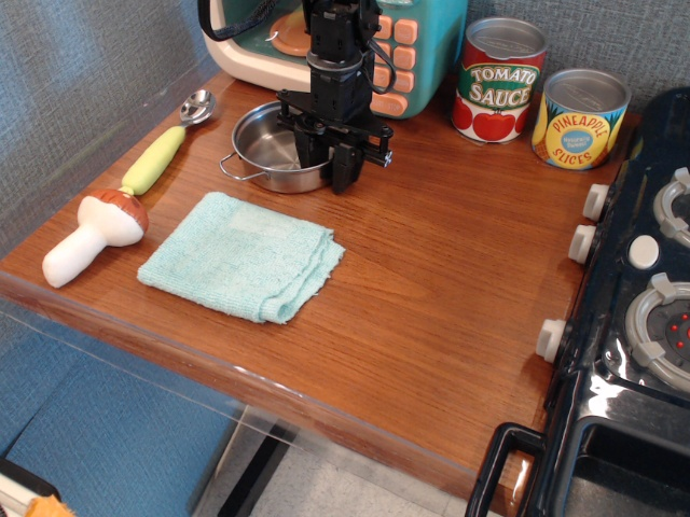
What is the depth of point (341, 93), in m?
0.470
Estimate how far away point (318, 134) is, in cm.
51.2
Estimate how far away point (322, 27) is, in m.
0.443
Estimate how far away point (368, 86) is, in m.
0.501
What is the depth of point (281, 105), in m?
0.519
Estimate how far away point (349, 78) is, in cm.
46.9
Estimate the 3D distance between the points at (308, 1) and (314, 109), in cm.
7.8
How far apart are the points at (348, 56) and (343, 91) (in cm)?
2.6
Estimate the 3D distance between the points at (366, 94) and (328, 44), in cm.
6.4
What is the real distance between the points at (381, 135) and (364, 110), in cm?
3.3
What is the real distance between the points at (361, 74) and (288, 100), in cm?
6.2
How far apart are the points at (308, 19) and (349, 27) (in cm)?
3.4
